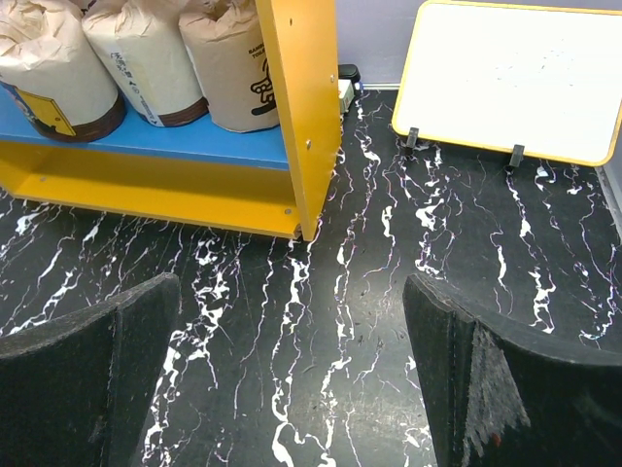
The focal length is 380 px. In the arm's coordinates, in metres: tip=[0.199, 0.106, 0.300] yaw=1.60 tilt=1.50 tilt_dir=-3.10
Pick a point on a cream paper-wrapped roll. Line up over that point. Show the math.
Cream paper-wrapped roll: pixel (134, 36)
Going straight down, the gripper lands at: (335, 420)
Gap right in the picture ≈ -0.162 m
Gap up in the picture ≈ 0.296 m
Picture right, in the arm's axes = (cos(yaw), sin(yaw)) = (cos(1.60), sin(1.60)) = (-0.029, 1.000)
Picture up, in the arm's axes = (-sin(yaw), cos(yaw)) = (-1.000, -0.029)
Move = gap right × picture right + gap up × picture up = -0.162 × (-0.029, 1.000) + 0.296 × (-1.000, -0.029) = (-0.291, -0.171) m
Goal = tip + move = (0.199, 0.106) + (-0.291, -0.171) = (-0.092, -0.065) m
Distance to move = √((-0.291)² + (-0.171)²) = 0.338 m
Lined up to begin with (within 0.02 m)? 0.338 ≥ 0.02, so no
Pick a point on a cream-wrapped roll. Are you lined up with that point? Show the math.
Cream-wrapped roll: pixel (52, 75)
Going straight down, the gripper lands at: (335, 420)
Gap right in the picture ≈ -0.245 m
Gap up in the picture ≈ 0.269 m
Picture right, in the arm's axes = (cos(yaw), sin(yaw)) = (cos(1.60), sin(1.60)) = (-0.029, 1.000)
Picture up, in the arm's axes = (-sin(yaw), cos(yaw)) = (-1.000, -0.029)
Move = gap right × picture right + gap up × picture up = -0.245 × (-0.029, 1.000) + 0.269 × (-1.000, -0.029) = (-0.262, -0.253) m
Goal = tip + move = (0.199, 0.106) + (-0.262, -0.253) = (-0.063, -0.147) m
Distance to move = √((-0.262)² + (-0.253)²) = 0.364 m
Lined up (within 0.02 m)? 0.364 ≥ 0.02, so no
